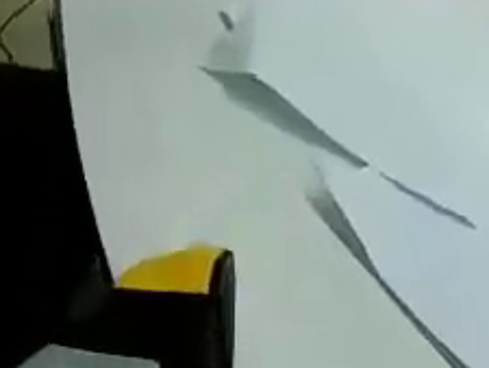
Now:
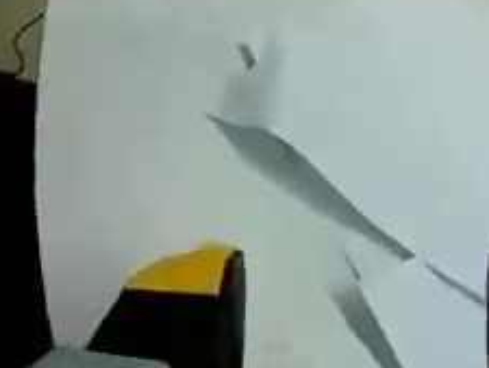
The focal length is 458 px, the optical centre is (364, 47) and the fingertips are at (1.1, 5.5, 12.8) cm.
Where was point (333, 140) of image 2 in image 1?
[300, 80]
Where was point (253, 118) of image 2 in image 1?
[234, 66]
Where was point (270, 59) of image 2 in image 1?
[246, 20]
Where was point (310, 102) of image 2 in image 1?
[285, 52]
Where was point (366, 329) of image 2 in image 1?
[335, 221]
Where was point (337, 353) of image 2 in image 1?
[313, 238]
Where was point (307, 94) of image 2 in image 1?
[282, 46]
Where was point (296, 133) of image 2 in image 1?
[269, 73]
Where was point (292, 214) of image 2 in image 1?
[268, 136]
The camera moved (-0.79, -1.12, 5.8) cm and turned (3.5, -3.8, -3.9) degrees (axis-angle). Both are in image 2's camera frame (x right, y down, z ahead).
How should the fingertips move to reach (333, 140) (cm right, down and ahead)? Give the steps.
In image 1: (300, 80)
Lens distortion: small
With the camera's turn undone = (300, 80) rotated by (-3.5, 3.8, 3.9) degrees = (327, 105)
Disparity in y = 105 - 140 = -35 px
Pixels from centre = 105 - 47 = 58 px
Depth = (focal length * move down - pixels from centre * move ahead) / disparity = (458 * (-1.12) - 58 * 5.8) / (-35) = (-512.96 - 336.4) / (-35) = -849.36 / (-35) = 24.3 cm
Right of the camera = (x - centre x) * depth / focal length = (333 - 364) * 24.3 / 458 = -1.6 cm
Down from the camera = (y - centre y) * depth / focal length = (140 - 47) * 24.3 / 458 = 4.9 cm
From the fingertips = (right, down, depth) - fingertips = (-1.6, 4.9, 24.3) - (1.1, 5.5, 12.8) = (-2.7, -0.6, 11.5) cm
If I closed now, would that point be between the fingertips? no
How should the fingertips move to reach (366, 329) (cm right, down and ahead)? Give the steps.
In image 1: (335, 221)
Lens distortion: too large to triangulate
Depth by eye ~ 15.8 cm
Right of the camera ~ 0.1 cm
Down from the camera ~ 11.3 cm
From the fingertips = (right, down, depth) - fingertips = (0.1, 11.3, 15.8) - (1.1, 5.5, 12.8) = (-1.0, 5.8, 3.0) cm
If I closed now, would that point be between the fingertips? no
